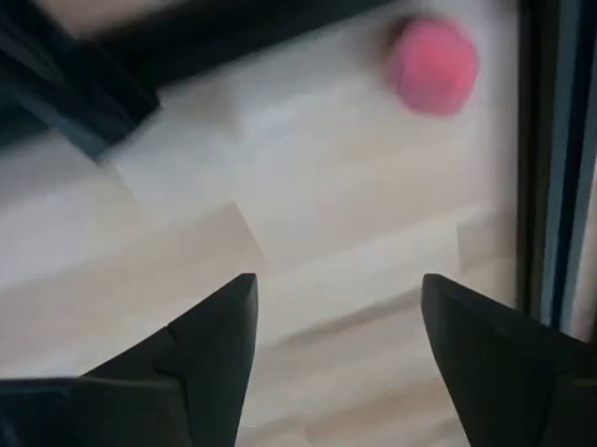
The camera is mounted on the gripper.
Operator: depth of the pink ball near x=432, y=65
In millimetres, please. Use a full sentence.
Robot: Relative to the camera, the pink ball near x=432, y=65 sits at a depth of 121 mm.
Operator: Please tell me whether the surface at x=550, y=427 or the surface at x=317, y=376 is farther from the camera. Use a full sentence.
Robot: Between the surface at x=317, y=376 and the surface at x=550, y=427, the one that lies farther from the camera is the surface at x=317, y=376.
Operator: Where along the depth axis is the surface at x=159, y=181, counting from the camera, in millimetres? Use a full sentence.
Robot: The camera sees the surface at x=159, y=181 at a depth of 155 mm.
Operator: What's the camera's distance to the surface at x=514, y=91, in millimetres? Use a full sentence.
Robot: By my estimate, the surface at x=514, y=91 is 157 mm from the camera.
